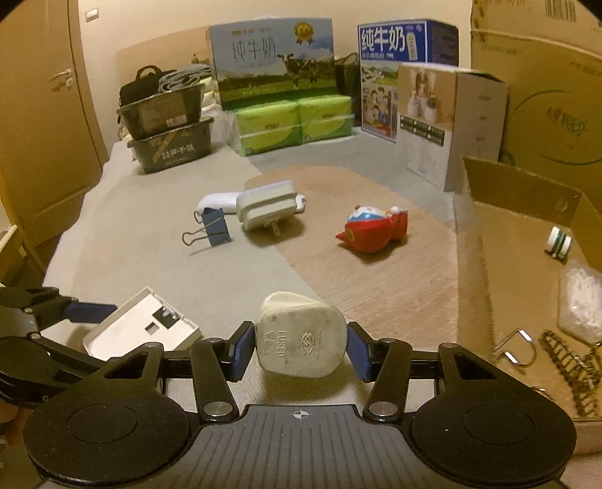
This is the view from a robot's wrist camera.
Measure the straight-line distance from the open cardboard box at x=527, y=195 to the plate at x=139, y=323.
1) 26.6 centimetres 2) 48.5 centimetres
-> 2) 48.5 centimetres
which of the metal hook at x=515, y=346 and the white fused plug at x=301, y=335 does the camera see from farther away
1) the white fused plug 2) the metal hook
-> 2) the metal hook
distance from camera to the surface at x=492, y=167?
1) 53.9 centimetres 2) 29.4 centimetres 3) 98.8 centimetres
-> 2) 29.4 centimetres
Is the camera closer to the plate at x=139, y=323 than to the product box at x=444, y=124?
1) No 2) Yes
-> 2) Yes
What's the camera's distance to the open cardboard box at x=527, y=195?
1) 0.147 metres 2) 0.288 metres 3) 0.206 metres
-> 2) 0.288 metres
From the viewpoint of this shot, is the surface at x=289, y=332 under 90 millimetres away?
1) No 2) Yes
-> 1) No
